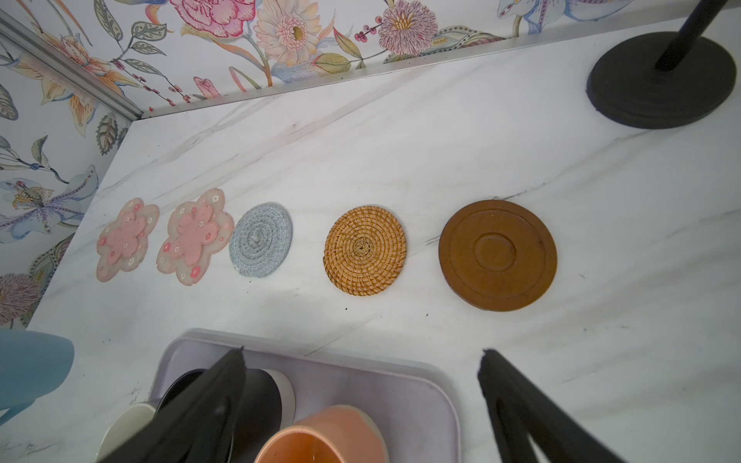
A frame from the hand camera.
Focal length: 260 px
The peach-orange cup sits 13.1 cm from the gripper's fingertips.
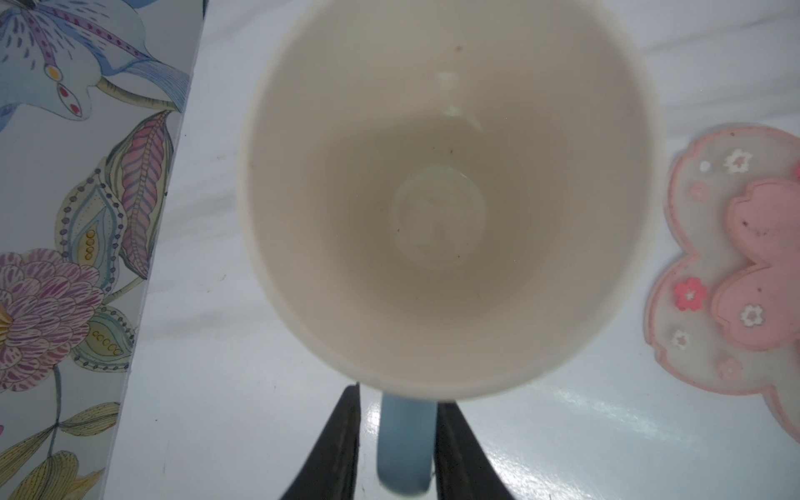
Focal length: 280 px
The pink flower coaster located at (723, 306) sits 16.5 cm from the gripper's fingertips.
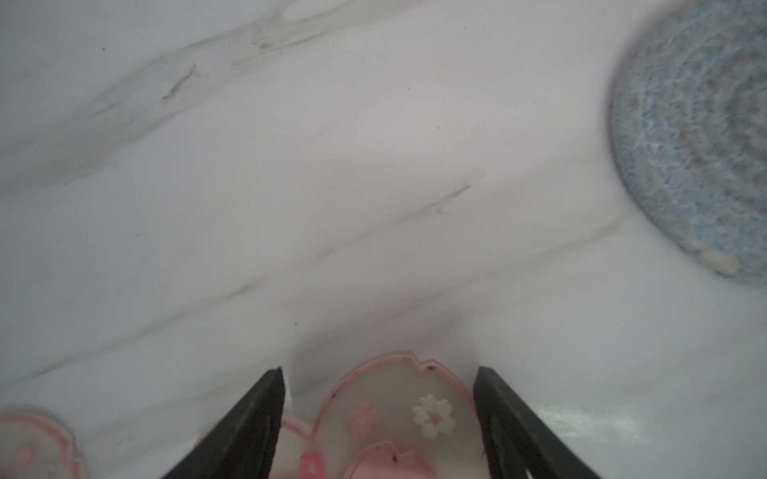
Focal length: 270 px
The pink flower located at (363, 416) sits 1.5 cm from the gripper's fingertips.
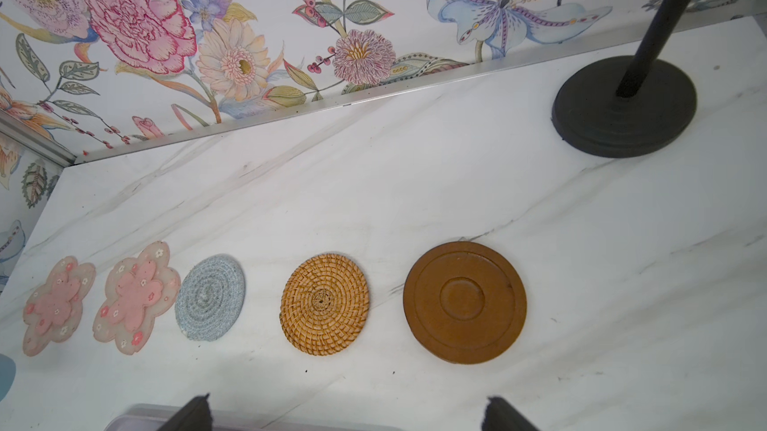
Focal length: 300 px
The brown wooden coaster located at (465, 295) sits 22.0 cm from the gripper's fingertips.
